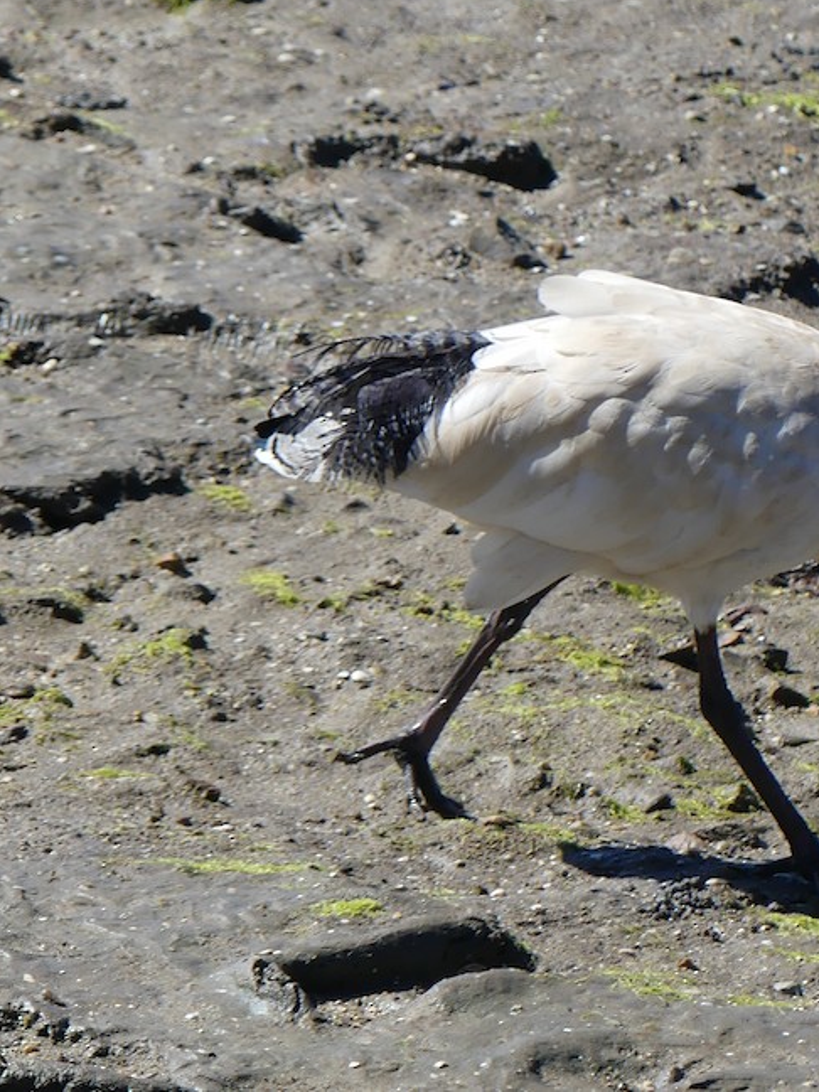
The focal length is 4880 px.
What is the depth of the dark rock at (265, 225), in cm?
1932.8
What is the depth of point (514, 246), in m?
19.383
